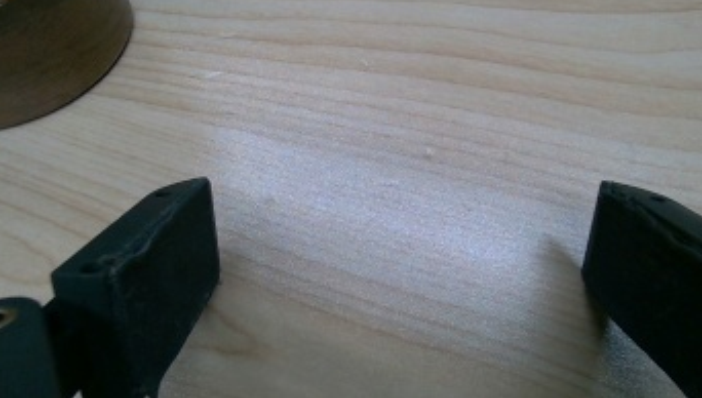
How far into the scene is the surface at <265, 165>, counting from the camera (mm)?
114
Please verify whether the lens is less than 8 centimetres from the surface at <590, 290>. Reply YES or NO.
NO
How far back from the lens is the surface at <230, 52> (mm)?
131
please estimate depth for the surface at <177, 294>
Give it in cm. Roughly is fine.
8
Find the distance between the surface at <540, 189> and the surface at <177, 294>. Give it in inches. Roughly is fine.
3
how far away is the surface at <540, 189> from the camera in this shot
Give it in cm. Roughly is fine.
11
